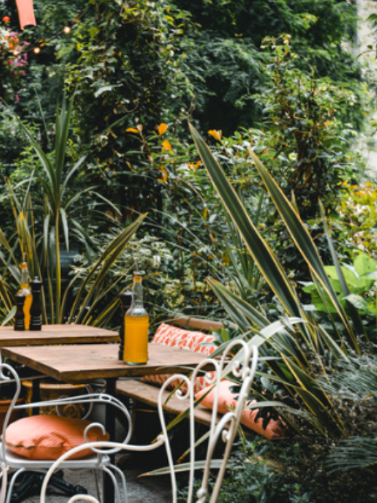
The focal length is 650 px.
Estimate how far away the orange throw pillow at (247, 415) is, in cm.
262.5
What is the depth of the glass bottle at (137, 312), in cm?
250.0
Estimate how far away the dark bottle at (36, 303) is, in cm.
345.7
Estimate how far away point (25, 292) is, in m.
3.475
